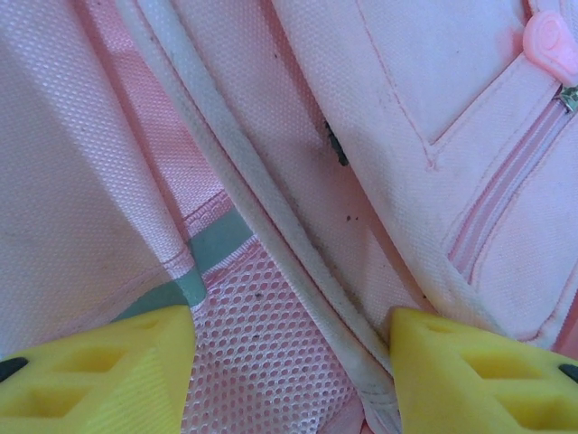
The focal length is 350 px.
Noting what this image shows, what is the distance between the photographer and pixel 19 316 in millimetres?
76

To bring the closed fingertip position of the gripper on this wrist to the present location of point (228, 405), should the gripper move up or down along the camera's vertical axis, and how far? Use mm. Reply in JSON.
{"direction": "down", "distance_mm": 20}

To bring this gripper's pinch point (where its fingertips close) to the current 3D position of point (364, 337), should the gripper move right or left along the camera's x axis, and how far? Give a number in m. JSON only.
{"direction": "right", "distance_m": 0.020}

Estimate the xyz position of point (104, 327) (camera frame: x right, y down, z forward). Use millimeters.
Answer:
(-40, 24, 77)

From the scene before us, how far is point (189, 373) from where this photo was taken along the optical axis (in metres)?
0.09

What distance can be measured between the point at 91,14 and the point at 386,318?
10.2cm

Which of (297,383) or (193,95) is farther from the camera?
(297,383)

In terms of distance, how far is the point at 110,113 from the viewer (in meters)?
0.08

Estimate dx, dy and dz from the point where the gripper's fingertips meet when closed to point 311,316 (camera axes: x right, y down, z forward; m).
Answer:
(0.005, -0.003, -0.003)

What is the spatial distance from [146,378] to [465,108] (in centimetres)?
11.8

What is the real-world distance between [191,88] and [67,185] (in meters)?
0.04

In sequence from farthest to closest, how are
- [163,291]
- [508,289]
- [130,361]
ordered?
[508,289] → [163,291] → [130,361]

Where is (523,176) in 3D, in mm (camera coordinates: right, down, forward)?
(80, -13, 118)

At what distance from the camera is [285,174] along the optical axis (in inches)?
3.38

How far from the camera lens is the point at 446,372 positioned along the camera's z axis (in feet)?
0.20

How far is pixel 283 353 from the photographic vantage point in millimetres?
94

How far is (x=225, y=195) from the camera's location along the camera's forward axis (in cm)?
9.0

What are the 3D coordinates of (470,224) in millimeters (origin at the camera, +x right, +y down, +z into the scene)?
(58, 3, 111)

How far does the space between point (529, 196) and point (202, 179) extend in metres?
0.11

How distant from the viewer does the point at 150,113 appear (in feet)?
0.27

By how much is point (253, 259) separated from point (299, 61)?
0.05m

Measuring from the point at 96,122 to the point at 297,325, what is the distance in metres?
0.07

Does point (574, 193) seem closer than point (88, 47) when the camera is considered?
No

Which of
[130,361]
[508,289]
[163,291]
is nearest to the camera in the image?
[130,361]

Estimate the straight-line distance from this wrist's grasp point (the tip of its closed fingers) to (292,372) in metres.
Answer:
0.01

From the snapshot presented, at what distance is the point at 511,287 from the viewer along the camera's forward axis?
11.6 cm
